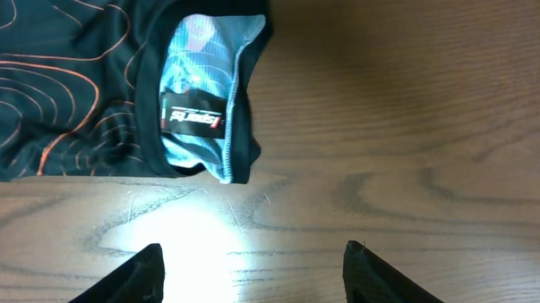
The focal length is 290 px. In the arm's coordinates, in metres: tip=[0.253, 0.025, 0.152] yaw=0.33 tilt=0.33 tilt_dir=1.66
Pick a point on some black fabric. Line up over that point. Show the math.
Black fabric: at (66, 54)
Going straight down, the gripper lands at: (237, 181)
Error right in the image ≈ -0.135 m
Error up in the image ≈ 0.101 m
Image right, in the arm's axes = (cos(yaw), sin(yaw)) = (cos(0.33), sin(0.33)) = (0.946, 0.324)
Image up, in the arm's axes = (-sin(yaw), cos(yaw)) = (-0.324, 0.946)
Move = error right × image right + error up × image up = -0.135 × (0.946, 0.324) + 0.101 × (-0.324, 0.946) = (-0.160, 0.052) m
Goal = tip + move = (0.253, 0.025) + (-0.160, 0.052) = (0.093, 0.077) m
Distance to move = √((-0.160)² + 0.052²) = 0.168 m
Lined up before the move (within 0.02 m)? 0.168 ≥ 0.02, so no
